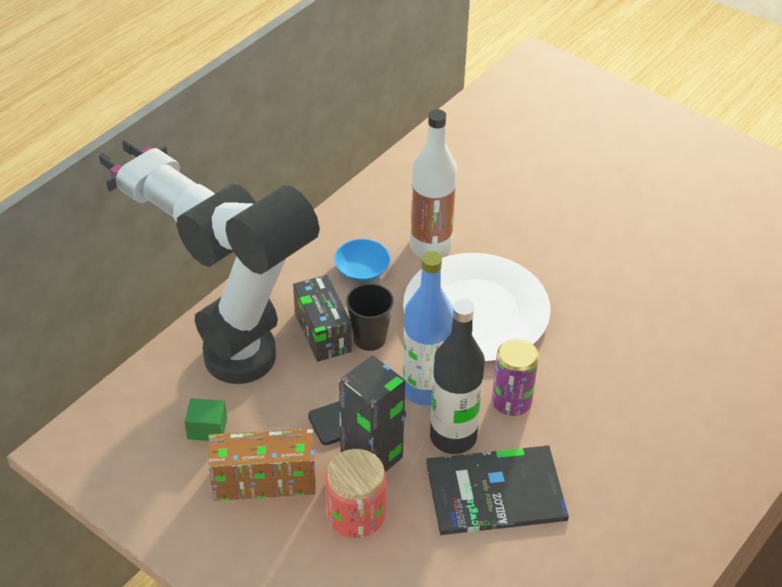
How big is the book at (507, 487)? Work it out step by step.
Physical size: about 19.6 cm
Opposite edges: (433, 496), (559, 482)
Size in the image = sqrt((559 - 433)^2 + (496 - 482)^2) = 127 px
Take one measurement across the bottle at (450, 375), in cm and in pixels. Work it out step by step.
Physical size: about 7.4 cm
Opposite edges: (433, 374), (482, 378)
Size in the image = sqrt((482 - 433)^2 + (378 - 374)^2) = 49 px
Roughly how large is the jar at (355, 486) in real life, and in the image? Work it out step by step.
Physical size: about 13.4 cm
Opposite edges: (355, 449), (355, 537)
Size in the image = 537 - 449 = 88 px
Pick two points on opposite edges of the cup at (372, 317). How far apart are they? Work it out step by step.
Physical size: about 6.7 cm
Opposite edges: (349, 317), (390, 317)
Size in the image = 390 - 349 = 41 px
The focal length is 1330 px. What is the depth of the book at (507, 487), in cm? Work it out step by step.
Distance = focal length * physical size / size in the image = 1330 * 19.6 / 127 = 205.3 cm
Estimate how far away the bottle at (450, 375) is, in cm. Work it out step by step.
Distance = focal length * physical size / size in the image = 1330 * 7.4 / 49 = 200.9 cm
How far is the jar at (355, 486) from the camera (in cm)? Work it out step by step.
Distance = focal length * physical size / size in the image = 1330 * 13.4 / 88 = 202.5 cm
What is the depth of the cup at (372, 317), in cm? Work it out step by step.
Distance = focal length * physical size / size in the image = 1330 * 6.7 / 41 = 217.3 cm
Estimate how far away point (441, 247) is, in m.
2.373
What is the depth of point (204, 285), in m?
2.620
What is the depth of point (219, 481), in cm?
199.3
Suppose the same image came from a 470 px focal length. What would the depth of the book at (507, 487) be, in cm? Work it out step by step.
Distance = focal length * physical size / size in the image = 470 * 19.6 / 127 = 72.5 cm
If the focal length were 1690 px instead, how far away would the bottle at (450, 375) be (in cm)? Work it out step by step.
Distance = focal length * physical size / size in the image = 1690 * 7.4 / 49 = 255.2 cm
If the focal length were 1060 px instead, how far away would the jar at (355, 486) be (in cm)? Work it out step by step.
Distance = focal length * physical size / size in the image = 1060 * 13.4 / 88 = 161.4 cm
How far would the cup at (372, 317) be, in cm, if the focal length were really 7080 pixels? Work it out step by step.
Distance = focal length * physical size / size in the image = 7080 * 6.7 / 41 = 1157.0 cm
